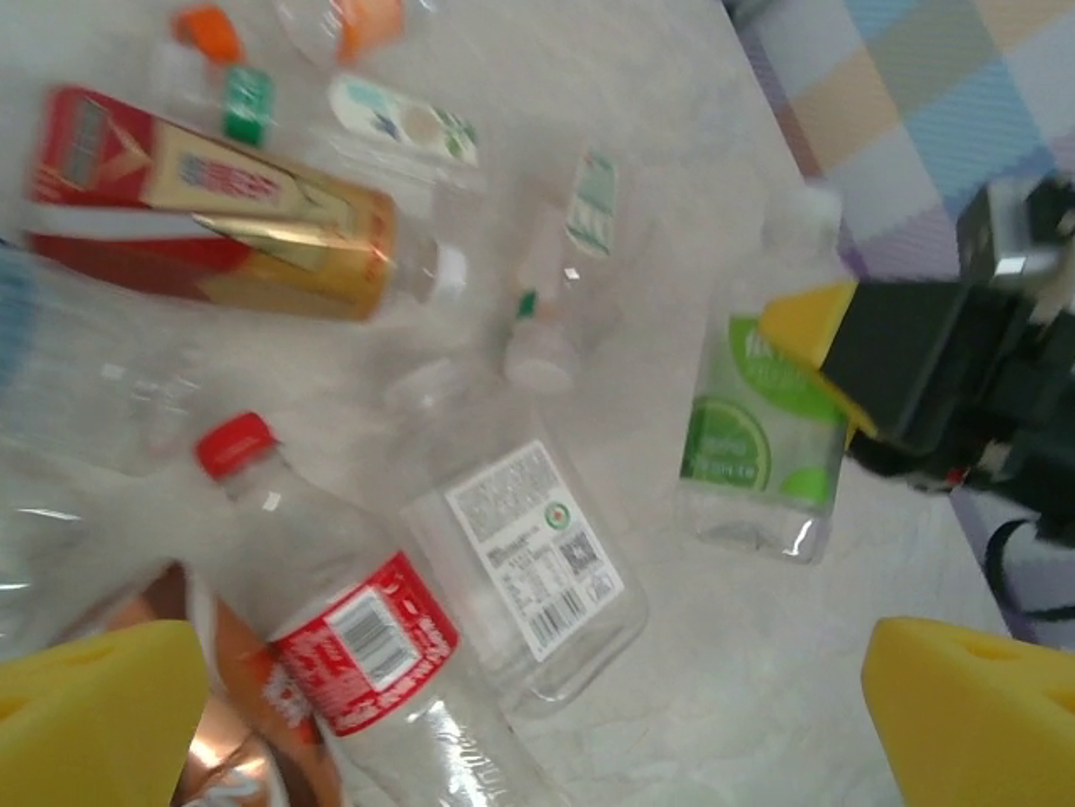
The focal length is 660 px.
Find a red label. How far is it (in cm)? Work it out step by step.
Pixel: (375, 648)
Edges: (306, 695), (436, 602)
Span in pixels = sqrt((436 - 306)^2 + (695 - 602)^2) = 160 px
Real span ≈ 5.8 cm
Depth = focal length * real span / span in pixels = 660 * 5.8 / 160 = 23.9 cm
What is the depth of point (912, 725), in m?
0.083
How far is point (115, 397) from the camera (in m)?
0.277
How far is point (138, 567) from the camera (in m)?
0.264
